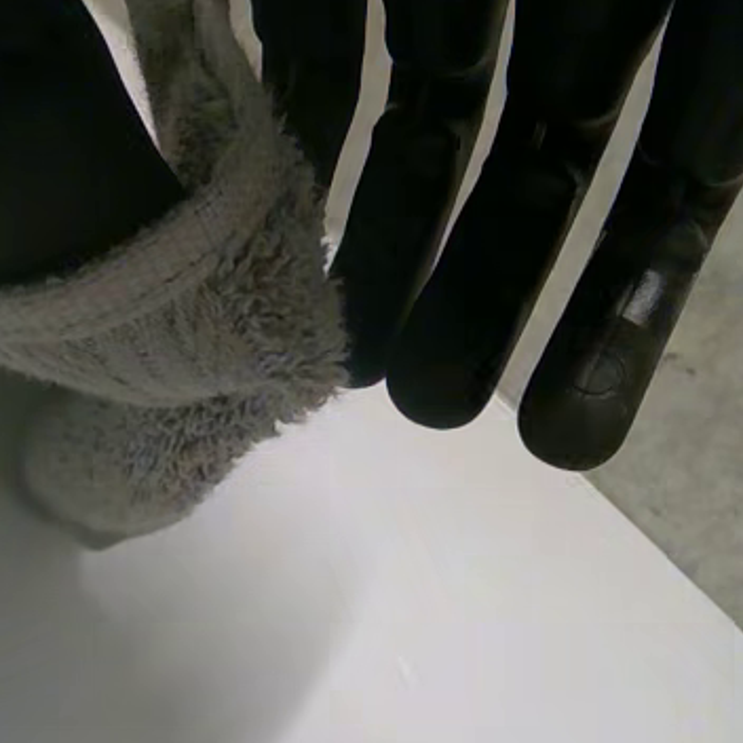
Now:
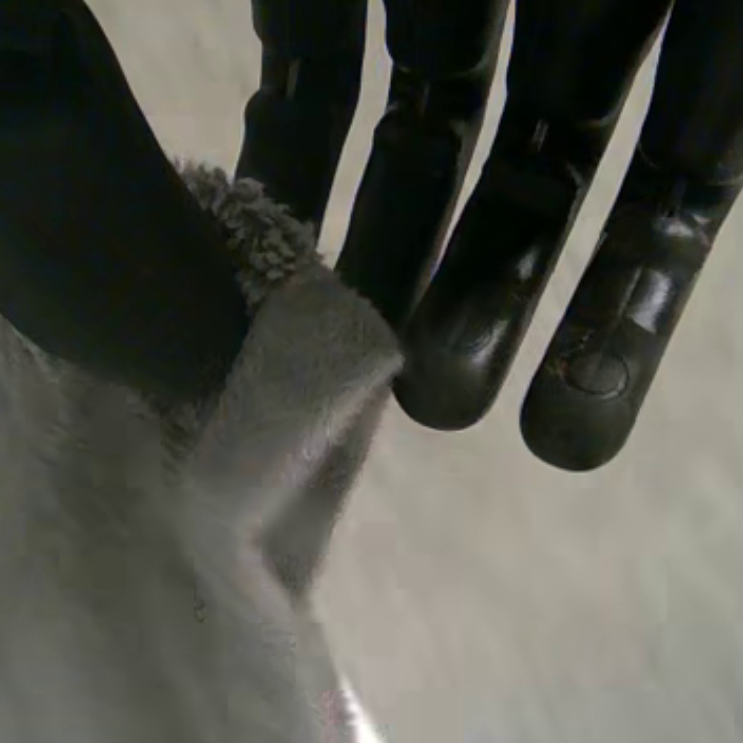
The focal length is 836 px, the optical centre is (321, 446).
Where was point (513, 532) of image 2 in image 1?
out of view
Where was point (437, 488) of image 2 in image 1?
out of view
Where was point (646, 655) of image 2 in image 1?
out of view
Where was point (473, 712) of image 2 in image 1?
out of view
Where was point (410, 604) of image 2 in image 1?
out of view
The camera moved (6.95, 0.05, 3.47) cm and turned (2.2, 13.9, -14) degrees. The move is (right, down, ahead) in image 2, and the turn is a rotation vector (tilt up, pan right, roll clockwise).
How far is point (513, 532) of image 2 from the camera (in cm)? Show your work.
In image 1: out of view, so can't triangulate
Depth ≈ 60.1 cm
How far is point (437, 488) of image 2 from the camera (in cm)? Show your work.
In image 1: out of view, so can't triangulate
Depth ≈ 60.6 cm
